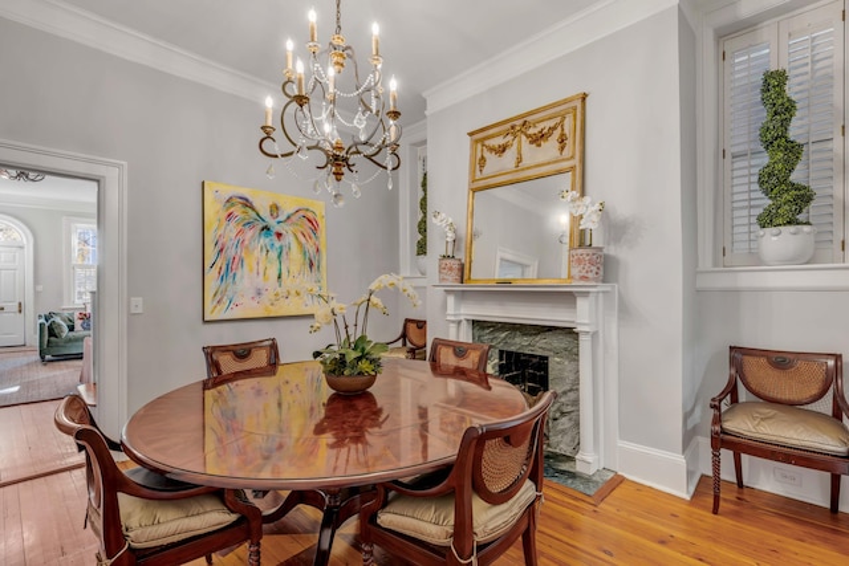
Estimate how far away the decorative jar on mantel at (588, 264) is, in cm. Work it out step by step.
Edge pixels: (586, 245), (586, 282)
True size ≈ 23.1 cm
Size in the image = 282 − 245 = 37 px
Focal length ≈ 420 px
Depth = focal length × true size / size in the image = 420 × 23.1 / 37 = 262.2 cm
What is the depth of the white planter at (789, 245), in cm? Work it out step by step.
Edge pixels: (758, 245), (815, 245)
True size ≈ 32.0 cm
Size in the image = 815 − 758 = 57 px
Depth = focal length × true size / size in the image = 420 × 32.0 / 57 = 235.8 cm
